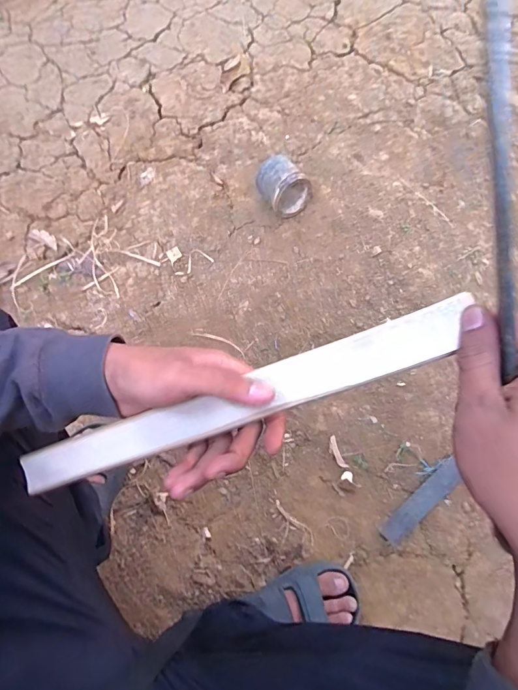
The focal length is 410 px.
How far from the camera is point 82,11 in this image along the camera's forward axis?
118.8 cm

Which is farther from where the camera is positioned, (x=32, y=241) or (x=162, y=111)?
(x=162, y=111)

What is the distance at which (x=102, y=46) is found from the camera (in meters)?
1.116

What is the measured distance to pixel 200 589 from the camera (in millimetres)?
625

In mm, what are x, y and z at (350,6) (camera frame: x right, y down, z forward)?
(269, -993, 1193)

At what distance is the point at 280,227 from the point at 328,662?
2.488ft

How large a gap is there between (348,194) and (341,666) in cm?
84.9

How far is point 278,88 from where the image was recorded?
1.046m

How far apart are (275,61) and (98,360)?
3.703 ft

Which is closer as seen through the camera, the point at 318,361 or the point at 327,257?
the point at 318,361

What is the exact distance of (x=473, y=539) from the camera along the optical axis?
25.69 inches

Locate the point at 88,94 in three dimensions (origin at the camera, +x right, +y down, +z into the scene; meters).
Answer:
(-0.441, -0.648, 1.052)

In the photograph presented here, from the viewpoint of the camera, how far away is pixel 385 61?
1084 mm

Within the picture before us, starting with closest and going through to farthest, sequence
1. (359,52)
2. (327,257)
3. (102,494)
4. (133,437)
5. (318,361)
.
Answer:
(318,361)
(133,437)
(102,494)
(327,257)
(359,52)

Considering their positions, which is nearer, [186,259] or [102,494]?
[102,494]

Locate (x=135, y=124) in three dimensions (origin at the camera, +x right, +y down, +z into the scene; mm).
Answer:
(-307, -549, 1013)

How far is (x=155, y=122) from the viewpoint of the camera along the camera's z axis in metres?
1.012

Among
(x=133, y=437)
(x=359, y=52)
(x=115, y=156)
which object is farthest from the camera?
(x=359, y=52)

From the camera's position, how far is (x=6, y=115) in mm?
1034

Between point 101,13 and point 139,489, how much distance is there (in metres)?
1.328

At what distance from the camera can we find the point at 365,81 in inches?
41.34

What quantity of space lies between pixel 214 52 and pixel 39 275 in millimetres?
779

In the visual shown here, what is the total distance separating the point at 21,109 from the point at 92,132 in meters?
0.209
